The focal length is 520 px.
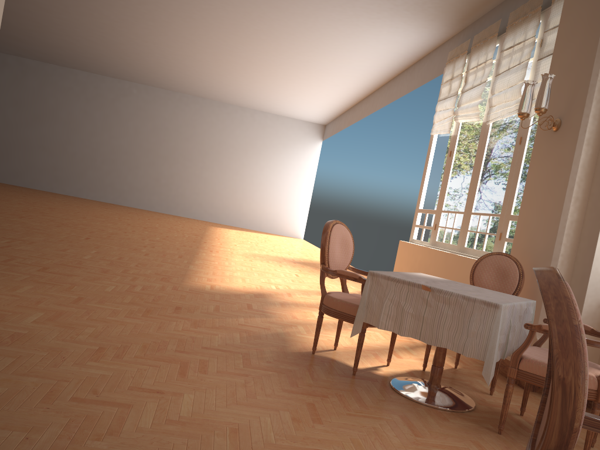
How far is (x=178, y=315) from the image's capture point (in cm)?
390

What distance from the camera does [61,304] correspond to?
3.55m

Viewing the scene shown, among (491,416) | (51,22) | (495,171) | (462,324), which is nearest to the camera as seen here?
(462,324)

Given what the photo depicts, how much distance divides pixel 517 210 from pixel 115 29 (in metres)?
9.49

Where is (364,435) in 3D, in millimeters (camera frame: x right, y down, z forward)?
(295, 927, 2365)

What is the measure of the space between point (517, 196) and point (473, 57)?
2455 millimetres

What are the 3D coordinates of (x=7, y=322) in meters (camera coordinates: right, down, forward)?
(-1.67, 0.52, 2.96)

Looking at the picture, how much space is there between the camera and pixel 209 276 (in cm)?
599

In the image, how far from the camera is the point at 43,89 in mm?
16478

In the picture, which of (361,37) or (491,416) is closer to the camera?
(491,416)

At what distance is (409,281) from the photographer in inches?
115

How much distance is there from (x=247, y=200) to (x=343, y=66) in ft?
25.9

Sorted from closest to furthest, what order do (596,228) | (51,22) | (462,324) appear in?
(462,324)
(596,228)
(51,22)

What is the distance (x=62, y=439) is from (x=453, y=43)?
768cm

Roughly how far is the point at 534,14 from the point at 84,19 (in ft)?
29.8

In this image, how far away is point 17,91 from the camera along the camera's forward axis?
645 inches

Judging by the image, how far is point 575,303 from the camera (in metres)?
0.95

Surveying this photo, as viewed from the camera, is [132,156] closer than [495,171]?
No

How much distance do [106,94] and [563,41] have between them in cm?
1547

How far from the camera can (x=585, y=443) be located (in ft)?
8.41

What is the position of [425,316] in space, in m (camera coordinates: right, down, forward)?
(0.68, 0.47, 2.83)

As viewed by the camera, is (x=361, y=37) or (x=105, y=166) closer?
(x=361, y=37)

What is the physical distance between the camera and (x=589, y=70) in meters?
3.67
